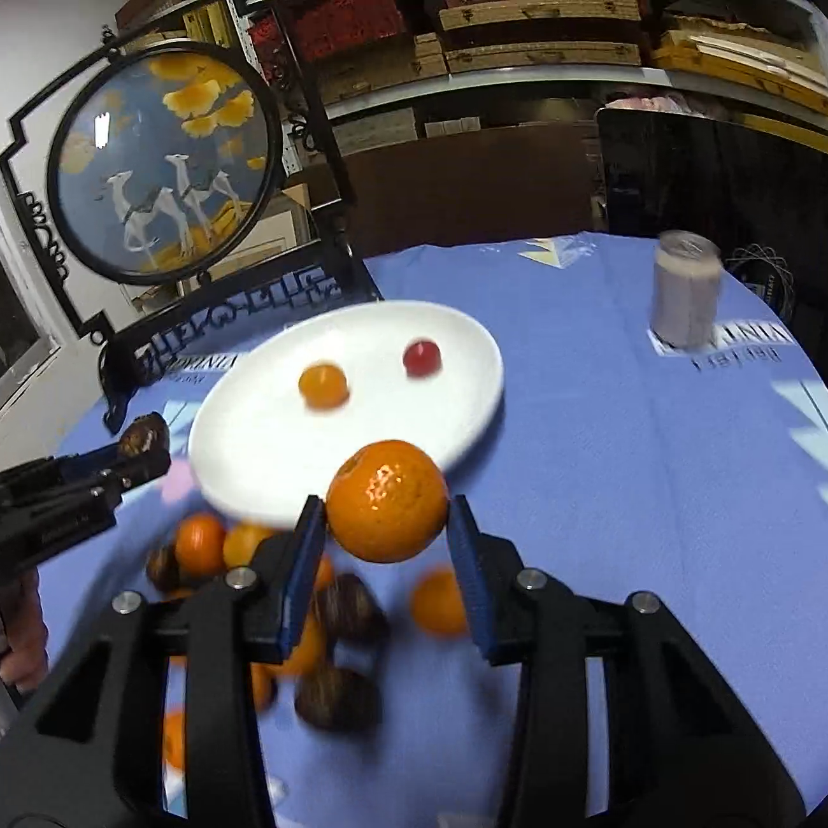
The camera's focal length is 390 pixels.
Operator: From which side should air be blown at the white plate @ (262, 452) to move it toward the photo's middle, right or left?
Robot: Left
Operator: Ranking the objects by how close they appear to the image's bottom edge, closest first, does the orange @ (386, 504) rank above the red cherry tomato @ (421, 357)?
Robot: Yes
